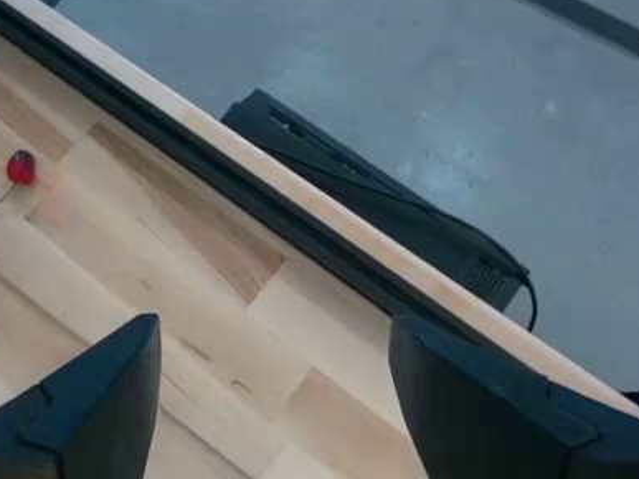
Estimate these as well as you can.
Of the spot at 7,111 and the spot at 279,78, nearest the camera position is the spot at 7,111.
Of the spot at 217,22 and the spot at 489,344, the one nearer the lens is the spot at 489,344.
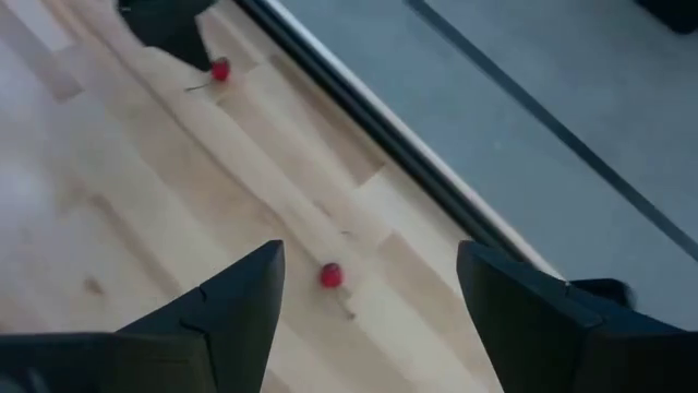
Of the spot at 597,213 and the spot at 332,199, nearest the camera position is the spot at 332,199.
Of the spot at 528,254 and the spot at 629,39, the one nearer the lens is the spot at 528,254.
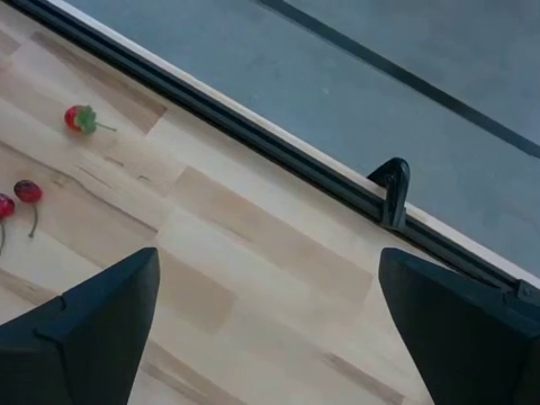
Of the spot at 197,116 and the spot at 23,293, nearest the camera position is the spot at 23,293.
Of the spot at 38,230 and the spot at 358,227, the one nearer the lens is the spot at 38,230.
